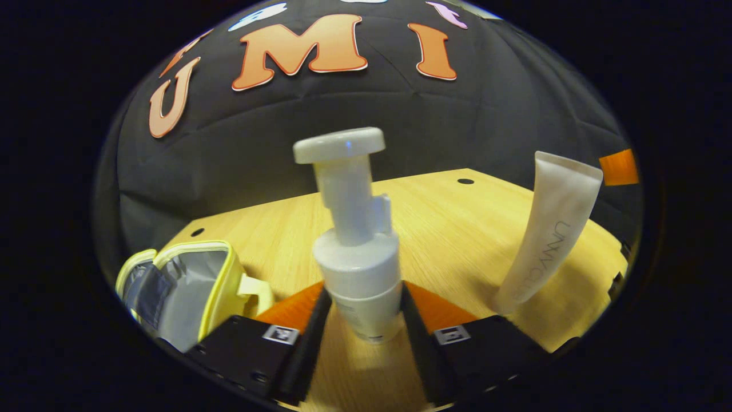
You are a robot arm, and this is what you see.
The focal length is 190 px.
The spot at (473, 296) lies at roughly 16.0cm from the camera.
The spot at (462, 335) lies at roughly 5.1cm from the camera.
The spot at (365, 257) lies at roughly 8.4cm from the camera.
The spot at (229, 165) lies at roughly 43.4cm from the camera.
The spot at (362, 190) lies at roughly 7.9cm from the camera.
